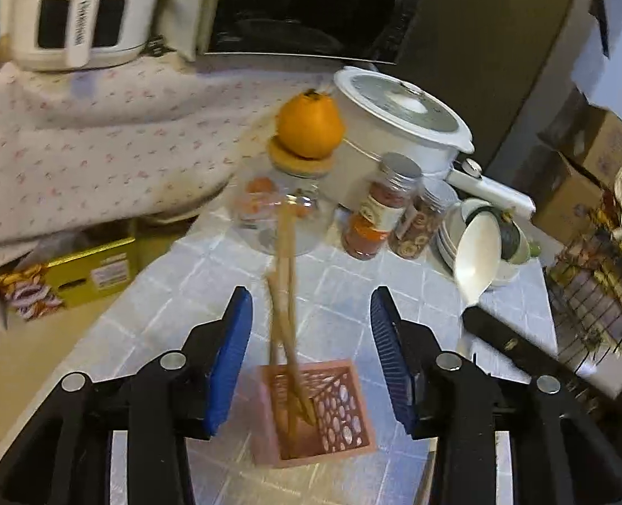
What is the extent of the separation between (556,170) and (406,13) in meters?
1.08

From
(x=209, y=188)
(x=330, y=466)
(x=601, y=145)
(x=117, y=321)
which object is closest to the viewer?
(x=330, y=466)

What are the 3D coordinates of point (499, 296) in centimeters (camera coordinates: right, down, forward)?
(31.3, 8.2, 51.1)

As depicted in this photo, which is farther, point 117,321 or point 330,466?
point 117,321

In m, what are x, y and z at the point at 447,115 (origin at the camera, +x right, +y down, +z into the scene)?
(0.227, -0.222, 0.504)

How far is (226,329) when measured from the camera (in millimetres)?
101

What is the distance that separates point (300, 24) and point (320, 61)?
13.7 centimetres

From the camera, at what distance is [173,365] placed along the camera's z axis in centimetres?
8.1

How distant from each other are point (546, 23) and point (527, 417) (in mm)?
815

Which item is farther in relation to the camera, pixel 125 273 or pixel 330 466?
pixel 125 273

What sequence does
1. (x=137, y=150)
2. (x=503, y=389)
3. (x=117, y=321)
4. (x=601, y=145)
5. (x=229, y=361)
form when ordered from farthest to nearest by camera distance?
(x=601, y=145) > (x=137, y=150) > (x=117, y=321) > (x=229, y=361) > (x=503, y=389)

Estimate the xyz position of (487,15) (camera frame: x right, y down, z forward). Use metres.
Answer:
(0.417, -0.536, 0.577)

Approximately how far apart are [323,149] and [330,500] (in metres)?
0.36

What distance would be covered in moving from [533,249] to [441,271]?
19.6 cm

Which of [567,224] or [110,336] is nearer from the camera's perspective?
[110,336]

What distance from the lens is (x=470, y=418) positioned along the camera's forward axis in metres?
0.06

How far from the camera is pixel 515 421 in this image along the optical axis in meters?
0.07

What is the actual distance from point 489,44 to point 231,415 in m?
0.86

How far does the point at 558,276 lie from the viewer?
0.64 m

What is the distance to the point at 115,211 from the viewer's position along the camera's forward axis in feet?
1.65

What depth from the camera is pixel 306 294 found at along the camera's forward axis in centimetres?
41.6

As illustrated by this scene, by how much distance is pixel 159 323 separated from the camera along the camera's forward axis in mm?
332

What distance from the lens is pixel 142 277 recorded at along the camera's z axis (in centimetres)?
36.0
